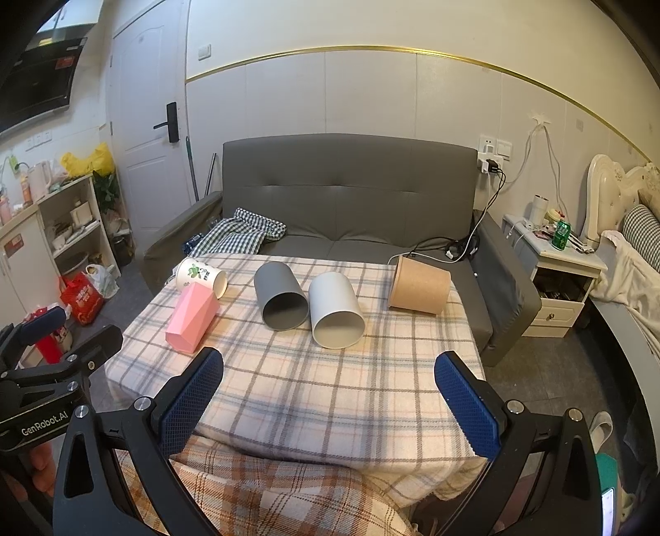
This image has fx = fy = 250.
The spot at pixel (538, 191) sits 34.1 inches from the camera.
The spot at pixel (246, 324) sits 14.7 inches from the camera.
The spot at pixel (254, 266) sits 20.2 inches from the camera.
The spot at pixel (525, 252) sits 31.6 inches from the camera.
